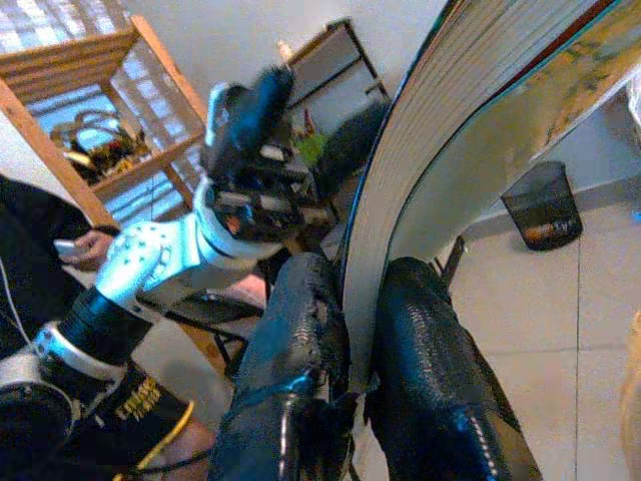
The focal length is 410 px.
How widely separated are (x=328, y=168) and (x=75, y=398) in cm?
24.7

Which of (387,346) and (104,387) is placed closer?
(387,346)

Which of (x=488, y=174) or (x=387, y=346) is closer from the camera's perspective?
(x=387, y=346)

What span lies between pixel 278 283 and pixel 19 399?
0.931 feet

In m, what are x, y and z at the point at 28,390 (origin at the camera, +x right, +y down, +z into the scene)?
(-0.195, 0.102, 0.270)

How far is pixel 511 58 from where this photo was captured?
0.061 m

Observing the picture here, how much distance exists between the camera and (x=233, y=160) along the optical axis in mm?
208

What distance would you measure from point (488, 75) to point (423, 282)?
0.121 feet

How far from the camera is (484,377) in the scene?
0.062 meters

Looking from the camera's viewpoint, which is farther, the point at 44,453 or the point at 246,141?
the point at 44,453

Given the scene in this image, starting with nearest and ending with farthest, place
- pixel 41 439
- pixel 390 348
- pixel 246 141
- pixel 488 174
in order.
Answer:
pixel 390 348, pixel 488 174, pixel 246 141, pixel 41 439

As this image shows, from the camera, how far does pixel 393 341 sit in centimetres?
6.9

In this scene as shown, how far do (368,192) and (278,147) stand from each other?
0.579 feet

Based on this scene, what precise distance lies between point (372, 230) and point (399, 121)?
1.9cm

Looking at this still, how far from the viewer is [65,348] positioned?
0.286m

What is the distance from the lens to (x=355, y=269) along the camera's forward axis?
0.072m

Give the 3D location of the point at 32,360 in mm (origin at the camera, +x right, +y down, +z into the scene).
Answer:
(-204, 87, 286)

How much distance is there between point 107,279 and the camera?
292 millimetres

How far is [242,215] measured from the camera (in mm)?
227

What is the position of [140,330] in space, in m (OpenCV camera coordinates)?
(-0.136, 0.070, 0.305)

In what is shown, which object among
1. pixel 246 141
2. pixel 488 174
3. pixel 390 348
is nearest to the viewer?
pixel 390 348

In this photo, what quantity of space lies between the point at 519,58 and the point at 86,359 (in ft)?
1.061

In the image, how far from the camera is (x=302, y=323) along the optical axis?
2.53 inches
